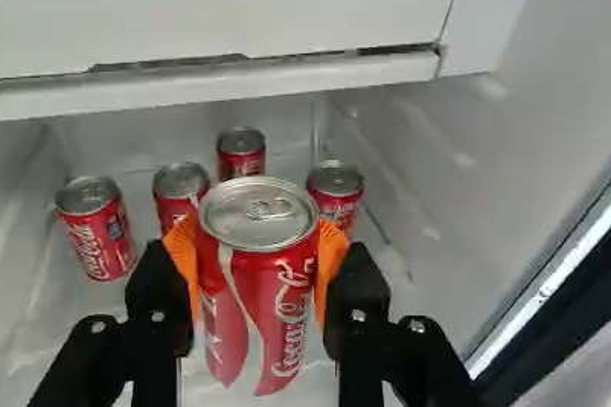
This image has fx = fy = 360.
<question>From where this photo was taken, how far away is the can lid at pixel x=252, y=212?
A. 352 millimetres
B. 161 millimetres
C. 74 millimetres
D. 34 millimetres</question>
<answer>B</answer>
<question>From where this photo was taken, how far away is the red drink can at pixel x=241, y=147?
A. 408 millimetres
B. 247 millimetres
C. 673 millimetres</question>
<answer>A</answer>
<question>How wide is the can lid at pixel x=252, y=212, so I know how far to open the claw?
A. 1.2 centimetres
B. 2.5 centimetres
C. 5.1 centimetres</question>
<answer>C</answer>
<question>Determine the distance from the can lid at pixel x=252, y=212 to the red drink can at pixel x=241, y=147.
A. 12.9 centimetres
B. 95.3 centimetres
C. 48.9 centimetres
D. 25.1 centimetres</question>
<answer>D</answer>
